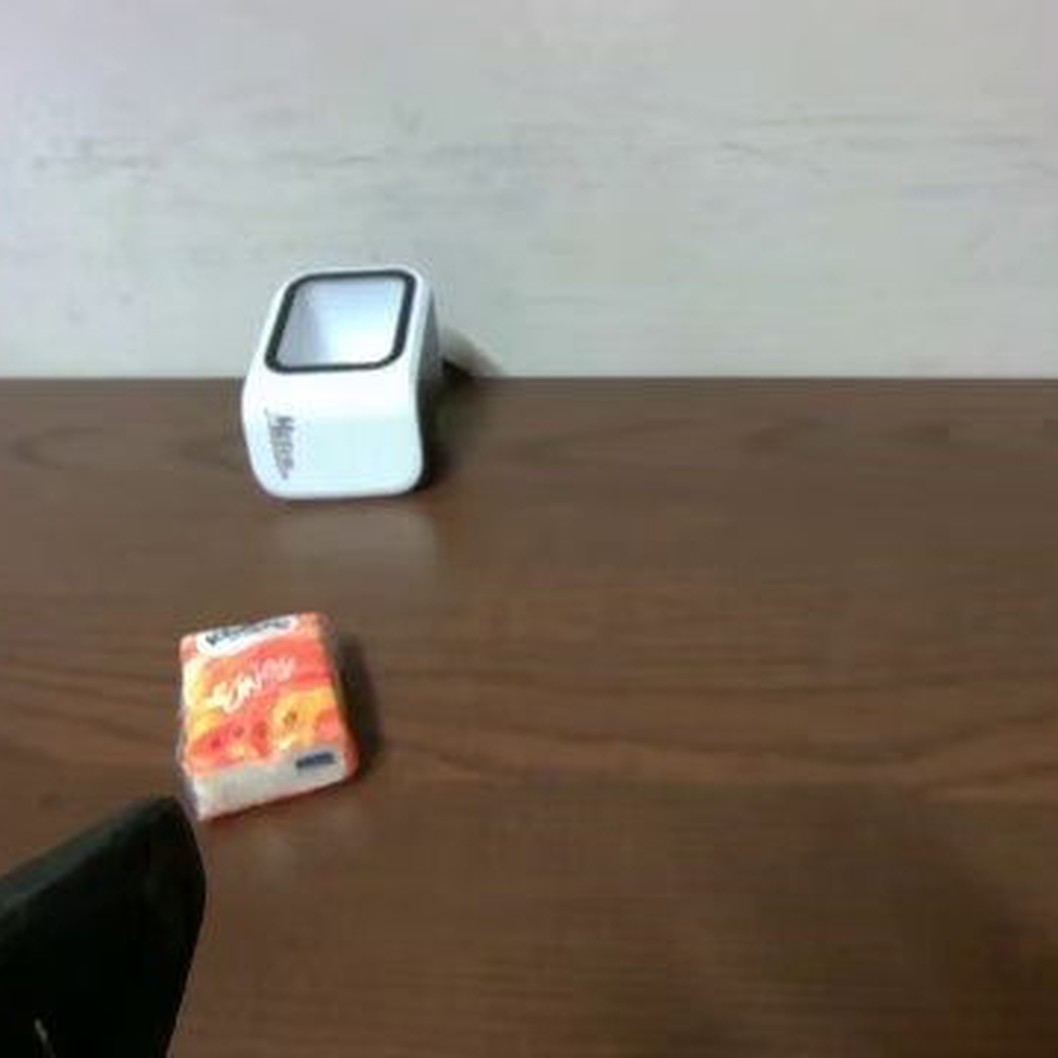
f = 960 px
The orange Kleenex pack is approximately 50 millimeters in width.
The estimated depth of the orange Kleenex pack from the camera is 308 millimeters.
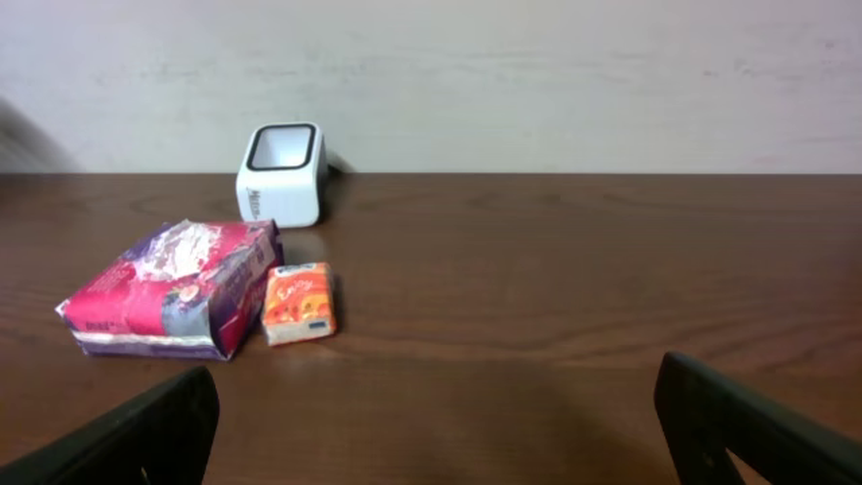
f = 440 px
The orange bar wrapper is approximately 51 millimeters in width.
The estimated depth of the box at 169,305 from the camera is 298 millimeters.
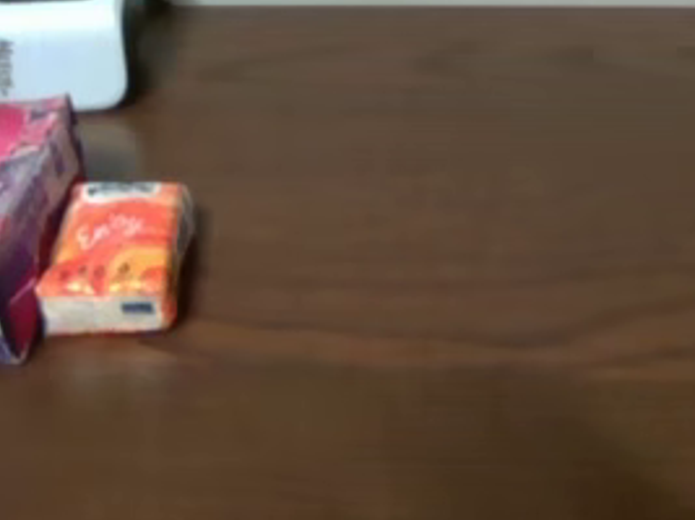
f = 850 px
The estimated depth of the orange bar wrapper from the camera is 344 millimeters.
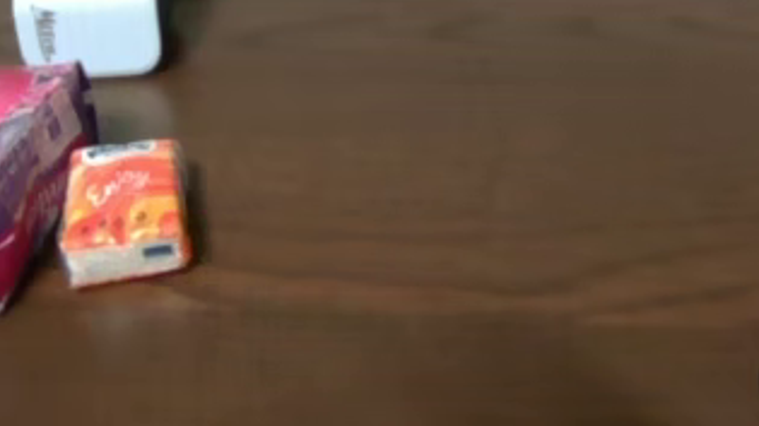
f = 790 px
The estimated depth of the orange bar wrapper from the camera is 323 millimeters.
